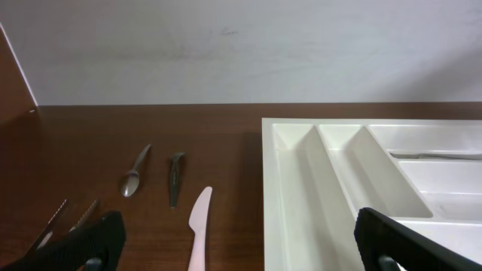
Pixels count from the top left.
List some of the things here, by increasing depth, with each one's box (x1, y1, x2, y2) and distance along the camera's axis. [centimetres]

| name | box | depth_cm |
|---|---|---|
| silver utensil | [26, 199, 69, 255] | 28.9 |
| pink plastic knife | [188, 187, 212, 271] | 30.6 |
| metal spoon | [121, 145, 151, 197] | 35.6 |
| silver utensil | [169, 152, 185, 208] | 36.5 |
| white cutlery tray | [262, 118, 482, 271] | 36.8 |

